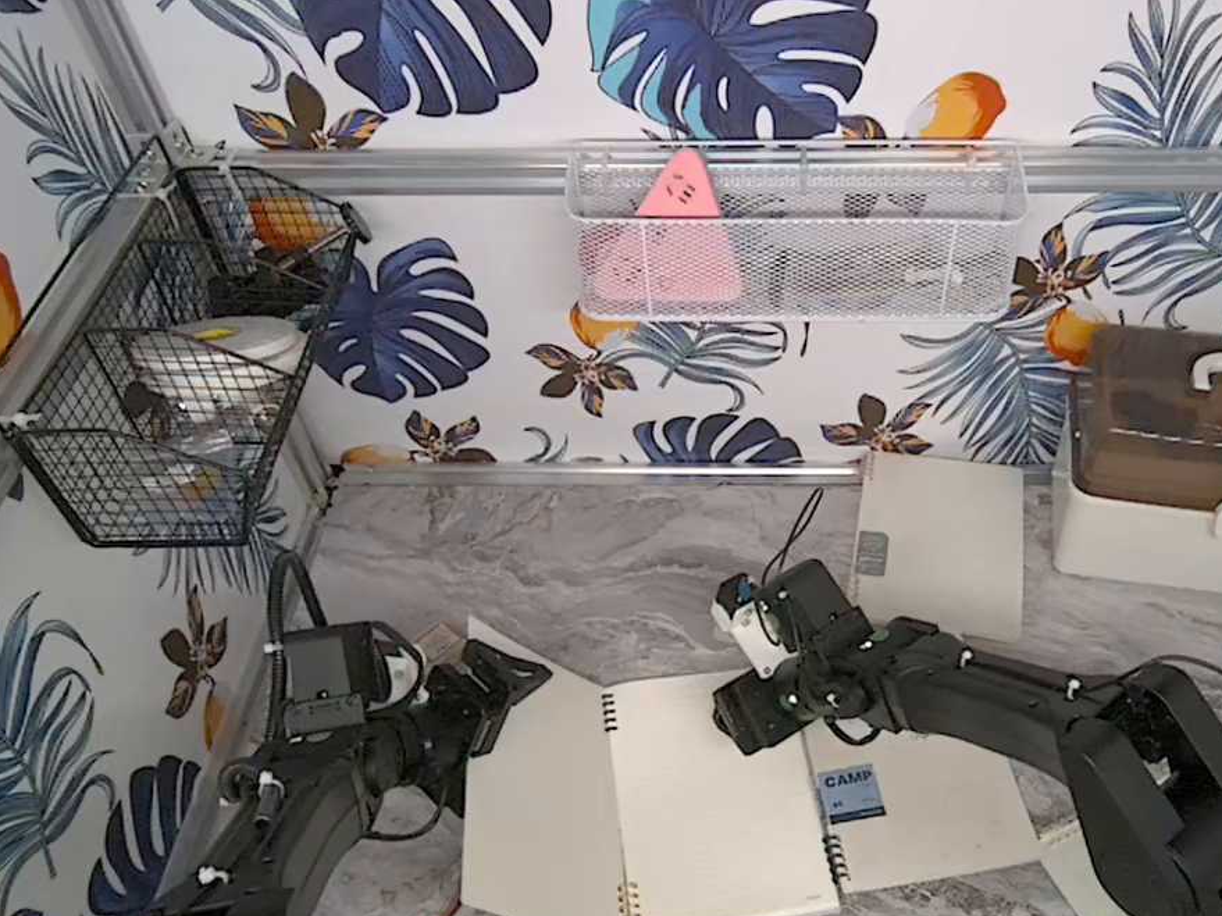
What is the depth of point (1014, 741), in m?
0.649
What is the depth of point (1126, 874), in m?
0.584
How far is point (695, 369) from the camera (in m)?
1.169
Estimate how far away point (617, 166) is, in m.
0.930
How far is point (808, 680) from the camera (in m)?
0.846
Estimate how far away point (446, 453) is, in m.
1.275
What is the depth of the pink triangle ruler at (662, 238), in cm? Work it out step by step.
Real size ≈ 11.4 cm
Endpoints: (662, 171), (662, 306)
Size in pixels = 306 − 171 = 135 px
Focal length ≈ 1040 px
Distance = focal length × real size ÷ size in pixels = 1040 × 11.4 ÷ 135 = 87.8 cm
